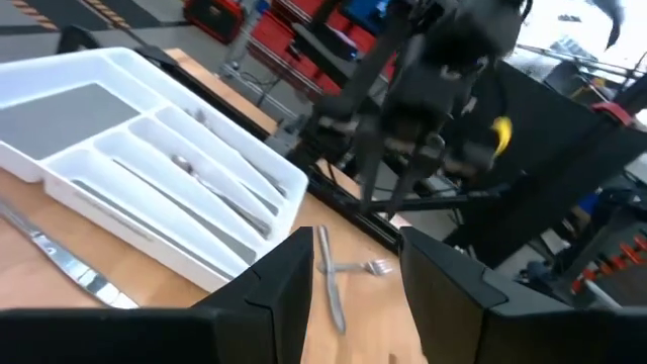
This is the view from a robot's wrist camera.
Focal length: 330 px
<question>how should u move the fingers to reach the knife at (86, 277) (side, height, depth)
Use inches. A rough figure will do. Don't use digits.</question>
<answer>ten inches left, five inches down and seven inches forward</answer>
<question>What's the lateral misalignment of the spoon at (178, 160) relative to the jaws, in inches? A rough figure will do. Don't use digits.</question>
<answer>eight inches left</answer>
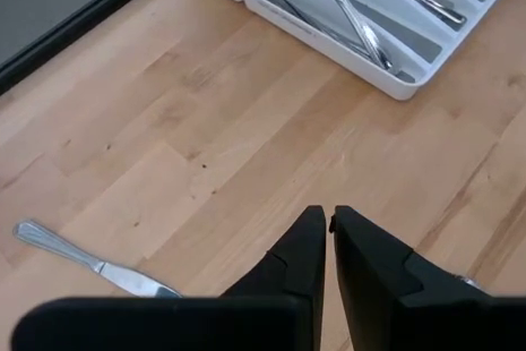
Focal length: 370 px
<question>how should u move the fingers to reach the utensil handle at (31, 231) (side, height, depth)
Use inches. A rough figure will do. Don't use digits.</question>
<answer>eleven inches left, six inches down and nine inches forward</answer>
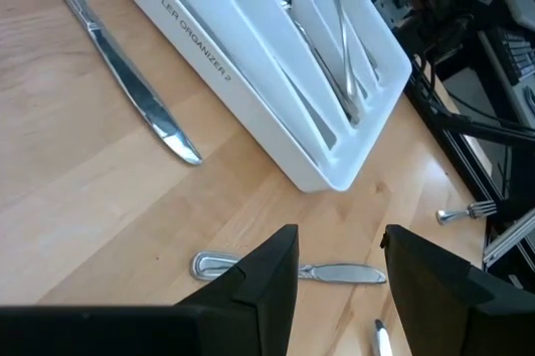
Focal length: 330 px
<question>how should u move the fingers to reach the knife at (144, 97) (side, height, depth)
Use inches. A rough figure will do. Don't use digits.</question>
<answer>five inches left, one inch up and six inches forward</answer>
